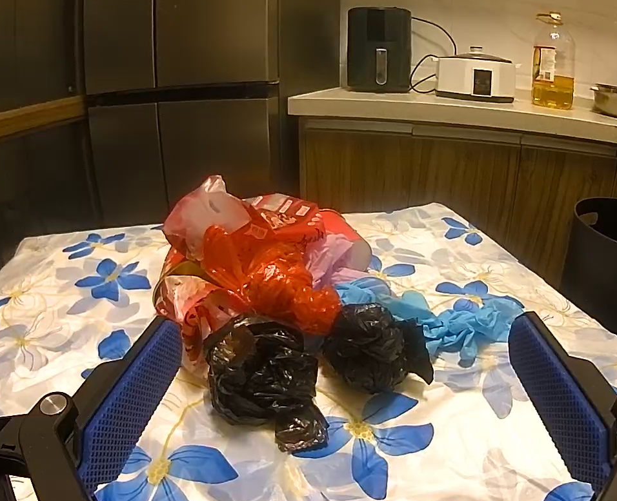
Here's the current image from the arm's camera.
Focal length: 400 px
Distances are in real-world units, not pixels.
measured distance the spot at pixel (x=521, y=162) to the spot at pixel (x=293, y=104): 63.1 cm
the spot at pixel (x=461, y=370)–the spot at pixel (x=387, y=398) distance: 7.4 cm
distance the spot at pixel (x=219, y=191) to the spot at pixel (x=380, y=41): 110.4 cm
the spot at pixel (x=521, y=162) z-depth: 92.0 cm
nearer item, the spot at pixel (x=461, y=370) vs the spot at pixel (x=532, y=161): the spot at pixel (x=461, y=370)
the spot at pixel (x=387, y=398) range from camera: 29.6 cm
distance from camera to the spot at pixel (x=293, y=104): 102.9 cm
